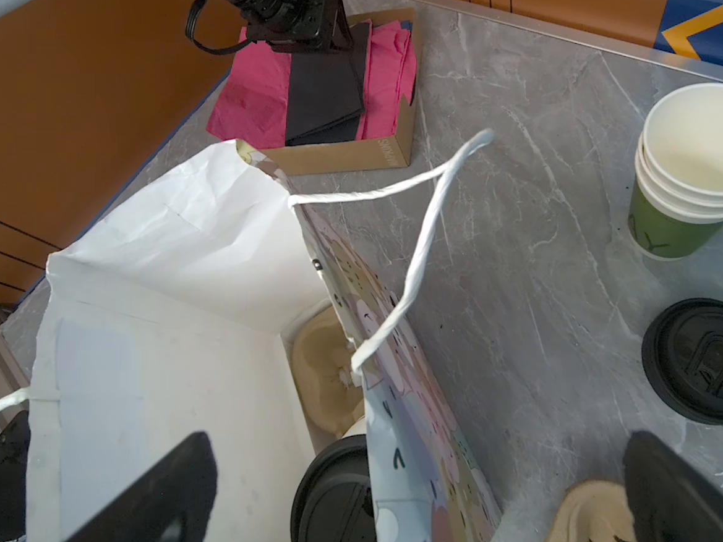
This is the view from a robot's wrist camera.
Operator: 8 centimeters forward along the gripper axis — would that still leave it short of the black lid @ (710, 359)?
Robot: Yep.
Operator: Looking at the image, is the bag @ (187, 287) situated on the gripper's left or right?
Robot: Left.
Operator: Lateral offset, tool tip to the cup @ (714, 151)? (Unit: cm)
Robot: Right 21.2 centimeters.
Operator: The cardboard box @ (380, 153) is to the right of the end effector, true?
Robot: Nope.
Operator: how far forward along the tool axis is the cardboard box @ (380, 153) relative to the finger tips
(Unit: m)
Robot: 0.411 meters.
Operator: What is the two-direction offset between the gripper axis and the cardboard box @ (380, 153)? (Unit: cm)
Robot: Left 5.0 centimeters, down 6.9 centimeters.
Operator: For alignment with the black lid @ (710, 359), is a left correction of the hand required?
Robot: Nope.
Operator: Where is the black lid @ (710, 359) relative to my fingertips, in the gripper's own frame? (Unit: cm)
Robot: Right 22.3 centimeters, down 14.7 centimeters, forward 18.1 centimeters.
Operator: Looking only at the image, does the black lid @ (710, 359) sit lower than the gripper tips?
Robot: Nope.
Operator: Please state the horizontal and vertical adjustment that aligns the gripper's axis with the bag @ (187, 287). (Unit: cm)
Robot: Left 15.8 centimeters, down 7.6 centimeters.
